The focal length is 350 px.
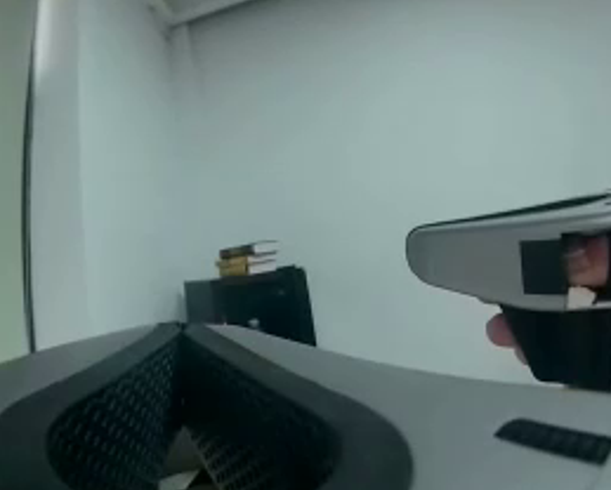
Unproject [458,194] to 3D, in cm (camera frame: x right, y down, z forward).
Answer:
(84.5, -24.5, 201.3)

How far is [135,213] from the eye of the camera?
53.70 inches

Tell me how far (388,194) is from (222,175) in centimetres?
94.3

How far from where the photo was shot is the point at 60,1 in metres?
0.995

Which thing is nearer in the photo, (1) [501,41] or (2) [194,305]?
(2) [194,305]

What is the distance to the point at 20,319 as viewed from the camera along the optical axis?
947mm

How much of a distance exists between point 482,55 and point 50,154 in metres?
2.371

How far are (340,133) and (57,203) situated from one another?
1554mm

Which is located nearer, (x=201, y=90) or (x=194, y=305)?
(x=194, y=305)

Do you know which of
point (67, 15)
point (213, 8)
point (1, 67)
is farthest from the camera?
point (213, 8)

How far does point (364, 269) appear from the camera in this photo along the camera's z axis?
6.675 ft

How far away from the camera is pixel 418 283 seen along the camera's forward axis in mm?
2027

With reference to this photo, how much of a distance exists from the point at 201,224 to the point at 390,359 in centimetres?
127.7

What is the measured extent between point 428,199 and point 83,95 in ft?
5.862

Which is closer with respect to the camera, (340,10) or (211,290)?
(211,290)

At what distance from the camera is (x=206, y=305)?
1478 mm

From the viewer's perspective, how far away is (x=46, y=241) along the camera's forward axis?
0.997m

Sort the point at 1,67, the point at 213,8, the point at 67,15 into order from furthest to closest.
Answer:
the point at 213,8, the point at 67,15, the point at 1,67

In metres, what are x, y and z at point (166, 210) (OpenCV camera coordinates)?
(-0.676, -0.151, 1.672)

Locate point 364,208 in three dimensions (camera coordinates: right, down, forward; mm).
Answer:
(324, -193, 2033)

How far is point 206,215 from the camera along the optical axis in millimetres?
2055

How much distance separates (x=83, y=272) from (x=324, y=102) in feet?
5.311

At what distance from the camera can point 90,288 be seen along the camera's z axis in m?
1.017
